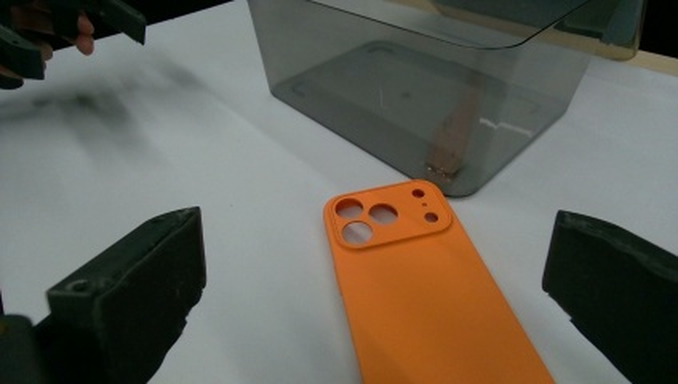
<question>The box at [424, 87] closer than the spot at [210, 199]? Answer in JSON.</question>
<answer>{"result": true}</answer>
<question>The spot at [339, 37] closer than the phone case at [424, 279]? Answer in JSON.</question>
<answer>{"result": false}</answer>
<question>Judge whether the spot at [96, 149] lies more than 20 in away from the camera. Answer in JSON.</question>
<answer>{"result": false}</answer>
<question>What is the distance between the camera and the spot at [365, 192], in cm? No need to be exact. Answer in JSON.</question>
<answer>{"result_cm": 21}</answer>
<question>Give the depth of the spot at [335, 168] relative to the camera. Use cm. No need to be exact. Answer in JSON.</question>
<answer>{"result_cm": 25}</answer>
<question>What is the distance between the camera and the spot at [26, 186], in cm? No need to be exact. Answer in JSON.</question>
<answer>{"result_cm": 27}</answer>
